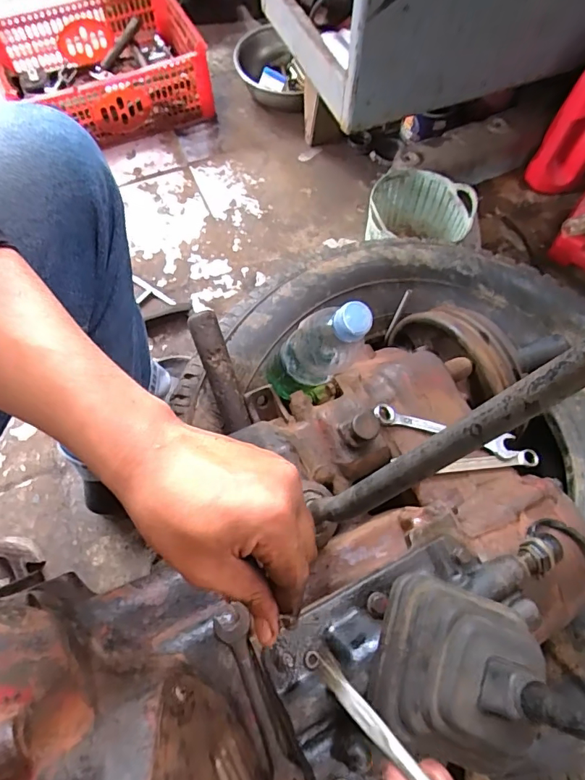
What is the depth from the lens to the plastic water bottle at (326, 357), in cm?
53.2
